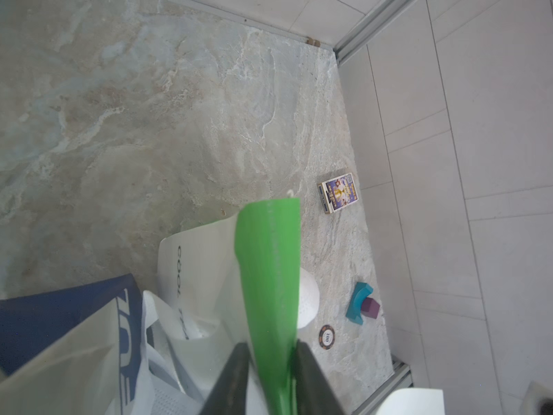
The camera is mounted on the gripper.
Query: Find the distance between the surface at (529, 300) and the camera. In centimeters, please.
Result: 36.6 cm.
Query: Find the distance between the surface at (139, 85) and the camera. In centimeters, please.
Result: 30.8 cm.
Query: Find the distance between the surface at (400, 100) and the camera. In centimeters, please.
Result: 48.6 cm.
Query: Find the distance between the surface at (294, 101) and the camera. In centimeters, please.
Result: 45.3 cm.
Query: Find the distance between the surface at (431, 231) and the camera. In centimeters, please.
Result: 46.8 cm.
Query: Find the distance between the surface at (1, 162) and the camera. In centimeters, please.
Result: 22.8 cm.
